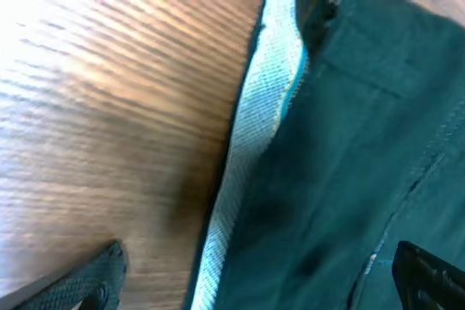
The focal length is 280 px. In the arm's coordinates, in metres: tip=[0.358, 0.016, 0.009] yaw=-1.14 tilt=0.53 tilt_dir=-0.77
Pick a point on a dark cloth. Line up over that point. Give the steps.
Dark cloth: pixel (389, 155)
Where the gripper would land: (229, 221)
Offset right in the image ≈ 0.097 m
Offset up in the image ≈ 0.016 m
Image right, in the arm's axes = (cos(yaw), sin(yaw)) = (cos(-1.14), sin(-1.14)) = (0.418, -0.909)
Image up, in the arm's axes = (-sin(yaw), cos(yaw)) = (0.909, 0.418)
Move = offset right × image right + offset up × image up = 0.097 × (0.418, -0.909) + 0.016 × (0.909, 0.418) = (0.055, -0.081) m
Goal = tip + move = (0.358, 0.016) + (0.055, -0.081) = (0.413, -0.065) m
Distance to move = √(0.055² + (-0.081)²) = 0.098 m
Lined up already (within 0.02 m)? 0.098 ≥ 0.02, so no
